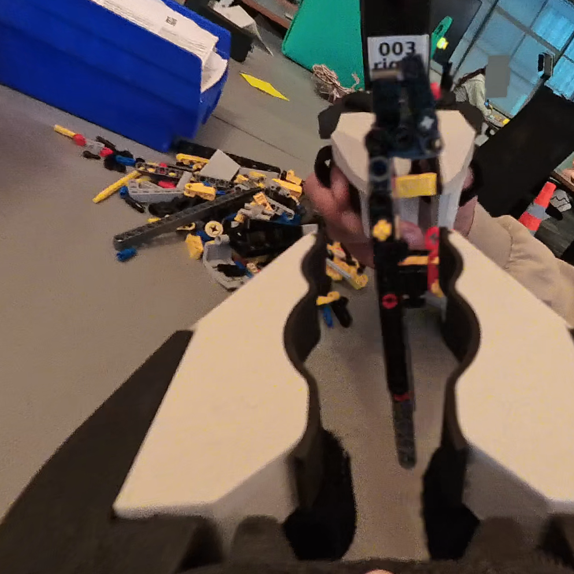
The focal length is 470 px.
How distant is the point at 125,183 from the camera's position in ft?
1.345

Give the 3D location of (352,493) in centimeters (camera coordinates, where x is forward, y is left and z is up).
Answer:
(25.1, -3.9, -11.1)

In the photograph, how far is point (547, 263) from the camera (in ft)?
1.277

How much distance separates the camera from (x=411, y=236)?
0.530 feet

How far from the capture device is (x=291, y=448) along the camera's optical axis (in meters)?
0.072

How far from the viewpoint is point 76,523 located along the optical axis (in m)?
0.069

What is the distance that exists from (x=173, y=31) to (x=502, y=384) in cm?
59.9

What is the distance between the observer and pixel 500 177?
123.4 cm

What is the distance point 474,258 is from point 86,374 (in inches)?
8.15

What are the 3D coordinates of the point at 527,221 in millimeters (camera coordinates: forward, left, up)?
(2038, -1169, 319)

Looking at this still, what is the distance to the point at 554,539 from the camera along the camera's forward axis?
2.26 inches

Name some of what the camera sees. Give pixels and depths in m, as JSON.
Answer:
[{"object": "blue bin", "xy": [62, 23], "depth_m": 0.425}]

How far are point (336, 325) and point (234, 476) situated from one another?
1.003ft

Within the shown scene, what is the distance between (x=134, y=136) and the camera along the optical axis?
18.96 inches
